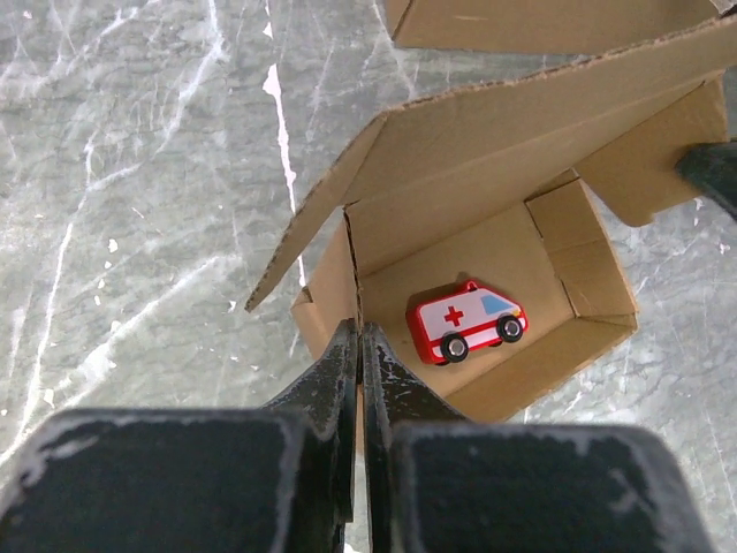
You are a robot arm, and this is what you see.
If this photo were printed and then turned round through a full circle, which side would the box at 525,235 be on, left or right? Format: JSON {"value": "right"}
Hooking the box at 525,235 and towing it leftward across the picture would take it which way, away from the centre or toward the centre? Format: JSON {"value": "toward the centre"}
